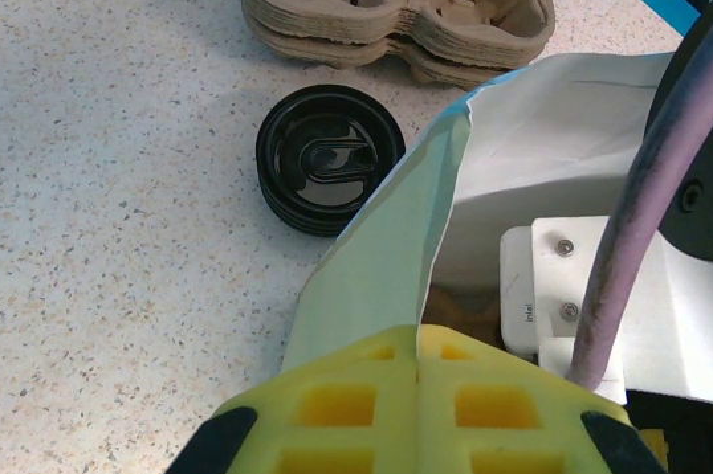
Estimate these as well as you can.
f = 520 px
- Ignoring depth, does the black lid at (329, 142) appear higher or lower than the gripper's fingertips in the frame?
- In the frame, the black lid at (329, 142) appears higher than the gripper's fingertips.
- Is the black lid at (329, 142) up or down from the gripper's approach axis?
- Move down.
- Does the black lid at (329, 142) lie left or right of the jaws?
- Hmm, left.
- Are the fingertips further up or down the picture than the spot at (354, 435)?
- In the picture, the fingertips appear further up.
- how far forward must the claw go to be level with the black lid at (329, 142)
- 23.3 centimetres ahead.
